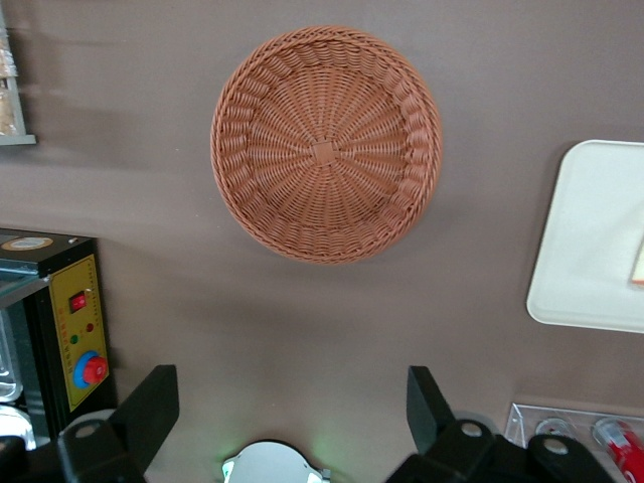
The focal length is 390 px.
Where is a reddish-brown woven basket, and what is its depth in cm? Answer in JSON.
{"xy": [327, 141], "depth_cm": 52.2}
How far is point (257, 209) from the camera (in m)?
0.547
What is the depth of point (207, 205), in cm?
58.6
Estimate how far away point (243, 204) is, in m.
0.535
